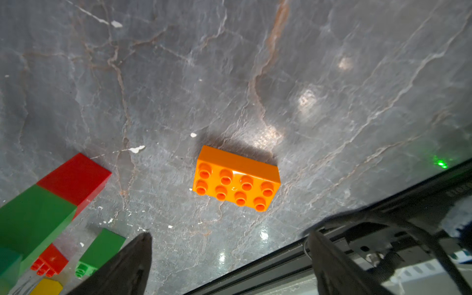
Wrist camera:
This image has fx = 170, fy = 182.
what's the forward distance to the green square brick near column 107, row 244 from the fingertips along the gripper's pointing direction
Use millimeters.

72 mm

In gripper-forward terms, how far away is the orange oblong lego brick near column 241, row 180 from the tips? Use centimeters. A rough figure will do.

4 cm

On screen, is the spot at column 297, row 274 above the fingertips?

No

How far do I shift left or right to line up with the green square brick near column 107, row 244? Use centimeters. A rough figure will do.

Left by 16 cm

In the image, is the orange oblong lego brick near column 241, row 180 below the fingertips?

No

